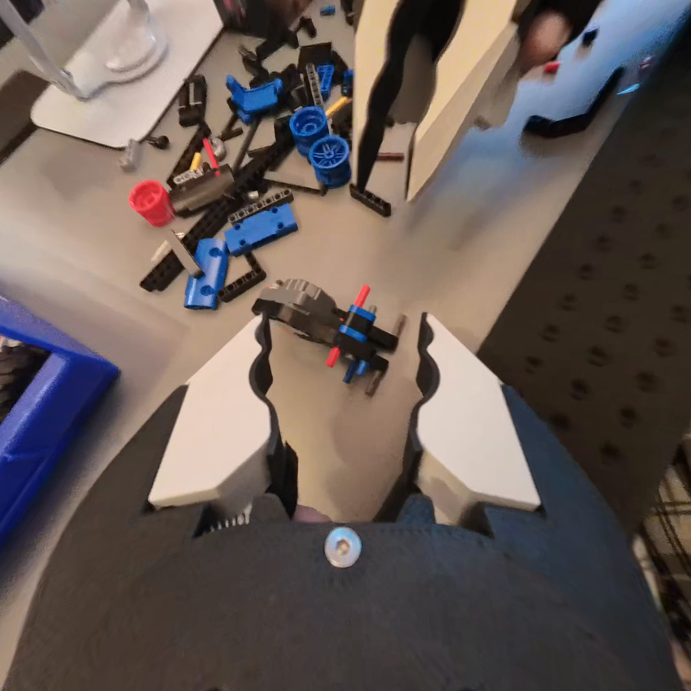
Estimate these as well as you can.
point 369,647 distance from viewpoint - 4 centimeters.
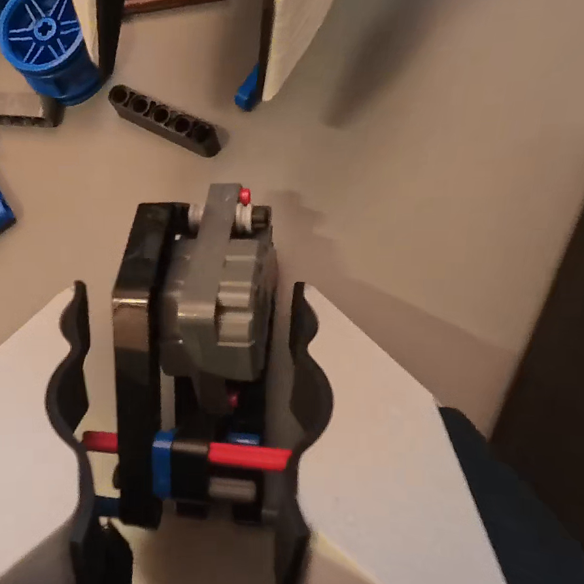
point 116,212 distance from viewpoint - 17 centimeters.
